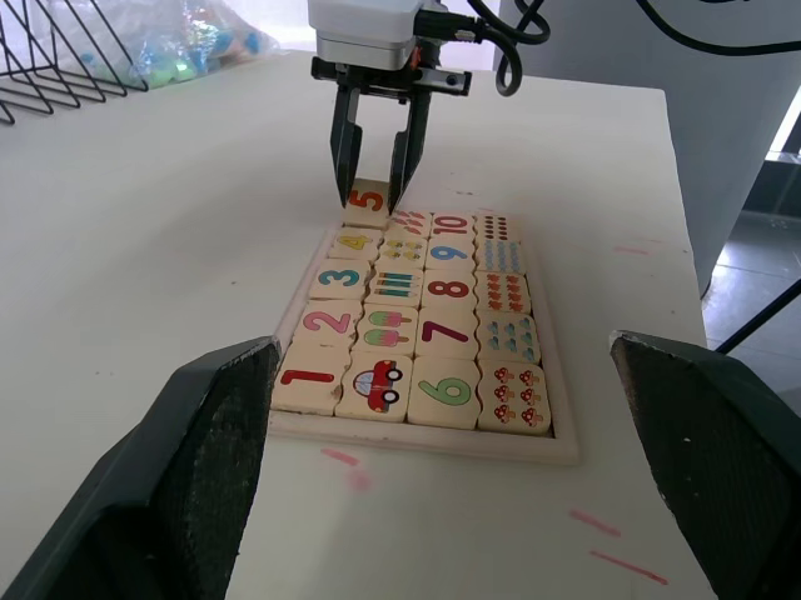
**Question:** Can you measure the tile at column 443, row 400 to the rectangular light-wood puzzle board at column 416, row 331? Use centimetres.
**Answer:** 4.4 centimetres

